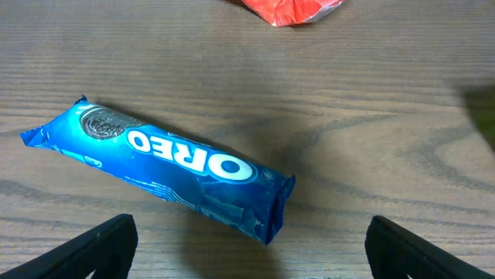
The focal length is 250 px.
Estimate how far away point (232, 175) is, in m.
0.16
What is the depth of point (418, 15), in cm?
25.2
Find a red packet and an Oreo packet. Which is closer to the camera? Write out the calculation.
Red packet: at (292, 15), depth: about 23.5 cm
Oreo packet: at (233, 190), depth: about 15.8 cm
Comparison: 15.8 < 23.5
Closer to the camera: Oreo packet
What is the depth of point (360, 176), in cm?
19.8
